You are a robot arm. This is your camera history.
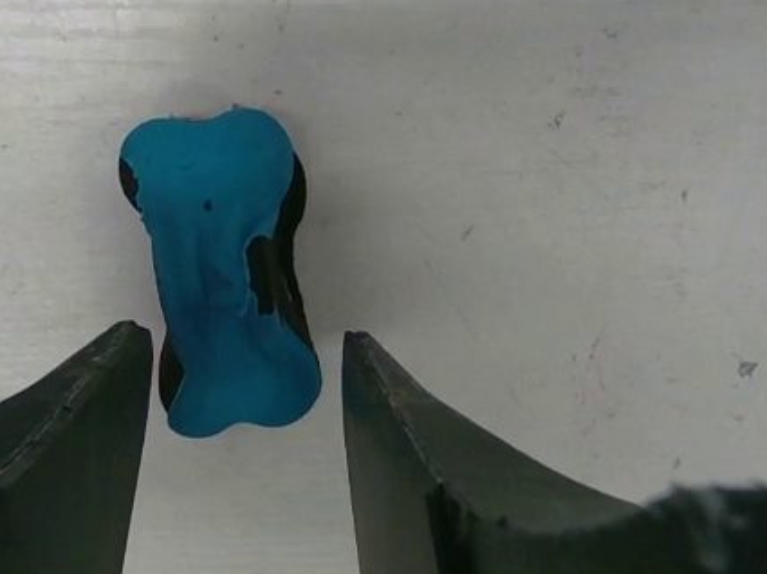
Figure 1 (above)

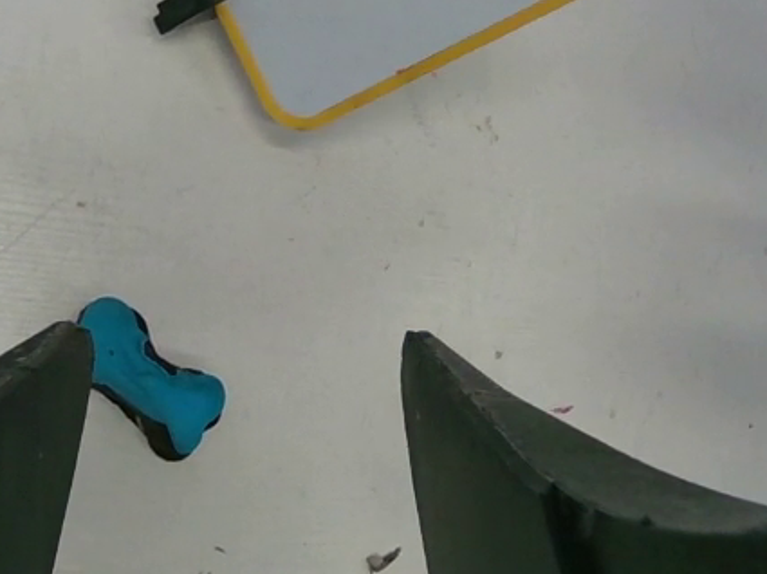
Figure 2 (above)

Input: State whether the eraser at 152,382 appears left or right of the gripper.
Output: left
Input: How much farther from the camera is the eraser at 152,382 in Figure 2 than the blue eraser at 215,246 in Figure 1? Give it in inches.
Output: 6.0
